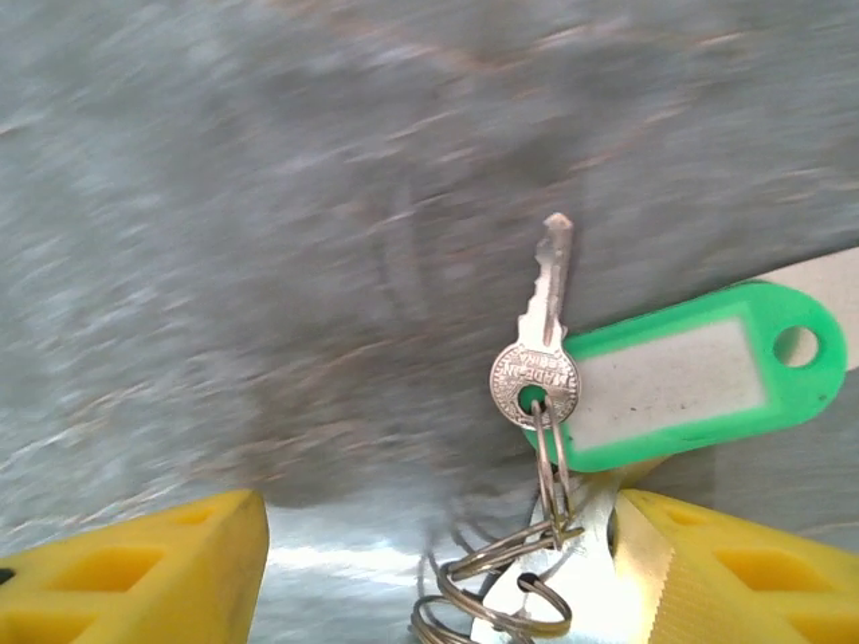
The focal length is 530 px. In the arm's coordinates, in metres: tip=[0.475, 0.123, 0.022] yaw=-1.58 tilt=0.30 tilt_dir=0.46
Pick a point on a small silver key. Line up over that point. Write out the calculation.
Small silver key: at (541, 344)
Going straight down, the gripper lands at: (439, 504)
Error right in the image ≈ 0.018 m
Error up in the image ≈ 0.031 m
Image right, in the arm's axes = (cos(yaw), sin(yaw)) = (cos(-1.58), sin(-1.58)) = (-0.009, -1.000)
Image up, in the arm's axes = (-sin(yaw), cos(yaw)) = (1.000, -0.009)
Move = error right × image right + error up × image up = 0.018 × (-0.009, -1.000) + 0.031 × (1.000, -0.009) = (0.031, -0.018) m
New position = tip + move = (0.475, 0.123) + (0.031, -0.018) = (0.506, 0.105) m
Distance to move = √(0.031² + (-0.018)²) = 0.036 m
Lined up before moving (within 0.02 m)? 0.036 ≥ 0.02, so no
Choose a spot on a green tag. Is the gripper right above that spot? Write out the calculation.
Green tag: at (685, 379)
Going straight down, the gripper lands at: (439, 504)
Error right in the image ≈ 0.041 m
Error up in the image ≈ 0.025 m
Image right, in the arm's axes = (cos(yaw), sin(yaw)) = (cos(-1.58), sin(-1.58)) = (-0.009, -1.000)
Image up, in the arm's axes = (-sin(yaw), cos(yaw)) = (1.000, -0.009)
Move = error right × image right + error up × image up = 0.041 × (-0.009, -1.000) + 0.025 × (1.000, -0.009) = (0.025, -0.041) m
New position = tip + move = (0.475, 0.123) + (0.025, -0.041) = (0.500, 0.082) m
Distance to move = √(0.025² + (-0.041)²) = 0.048 m
Lined up (within 0.02 m)? 0.048 ≥ 0.02, so no
